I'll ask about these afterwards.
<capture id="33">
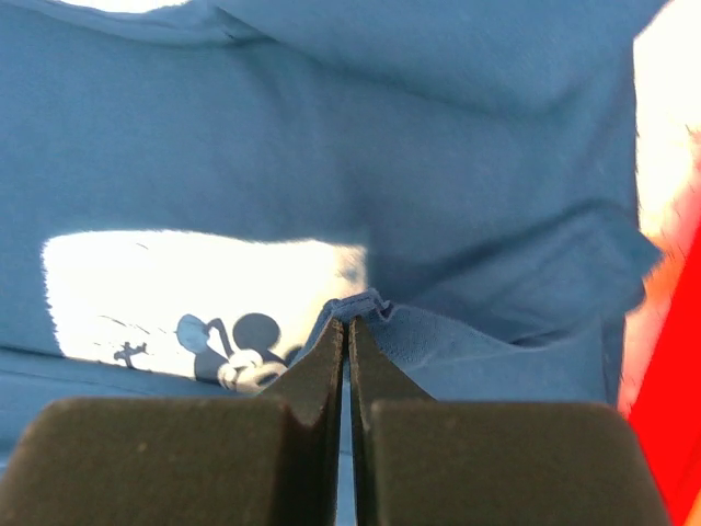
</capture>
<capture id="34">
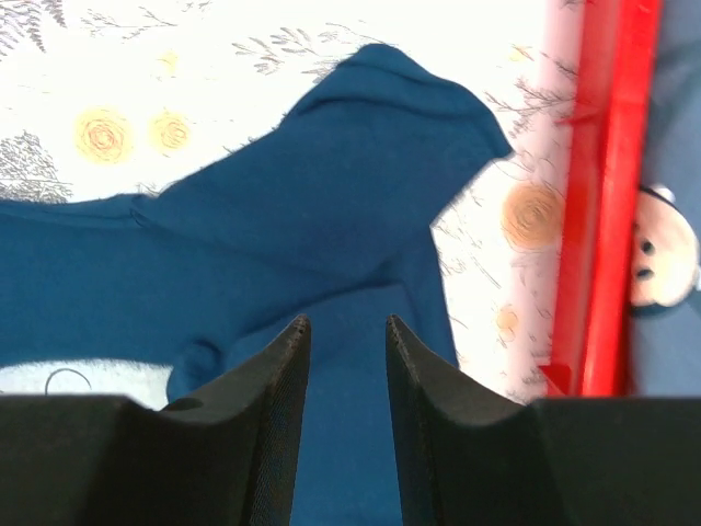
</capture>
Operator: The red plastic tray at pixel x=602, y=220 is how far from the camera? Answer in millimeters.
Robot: 184 millimeters.
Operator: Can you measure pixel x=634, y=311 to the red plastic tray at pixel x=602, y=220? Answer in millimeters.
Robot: 96 millimeters.
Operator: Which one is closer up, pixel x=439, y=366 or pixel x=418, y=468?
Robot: Pixel x=418, y=468.
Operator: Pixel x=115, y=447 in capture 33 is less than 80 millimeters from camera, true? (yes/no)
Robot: Yes.
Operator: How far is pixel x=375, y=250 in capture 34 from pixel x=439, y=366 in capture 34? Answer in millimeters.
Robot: 166 millimeters.
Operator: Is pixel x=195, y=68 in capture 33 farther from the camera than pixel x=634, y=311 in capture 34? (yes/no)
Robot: No.
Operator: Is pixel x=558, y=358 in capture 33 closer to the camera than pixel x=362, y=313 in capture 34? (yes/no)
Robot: Yes.
